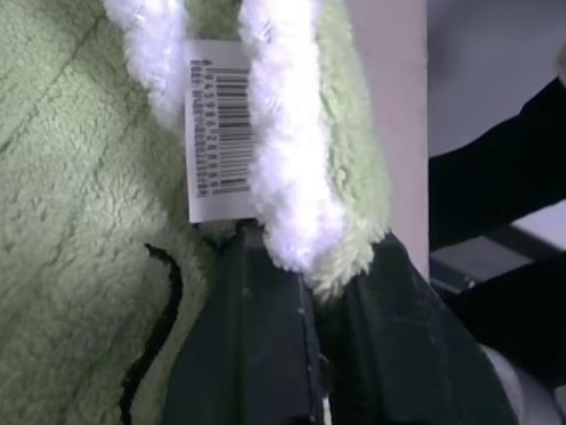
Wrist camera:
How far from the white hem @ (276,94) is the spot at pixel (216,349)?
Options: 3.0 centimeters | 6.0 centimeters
3.0 centimeters
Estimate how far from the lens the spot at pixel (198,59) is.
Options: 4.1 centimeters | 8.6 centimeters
8.6 centimeters
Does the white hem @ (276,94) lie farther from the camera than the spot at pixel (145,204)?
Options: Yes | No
No
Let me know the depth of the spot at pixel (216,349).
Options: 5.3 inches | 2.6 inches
2.6 inches
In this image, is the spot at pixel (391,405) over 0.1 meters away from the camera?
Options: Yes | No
No
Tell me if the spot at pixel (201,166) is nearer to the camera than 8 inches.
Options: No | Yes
Yes
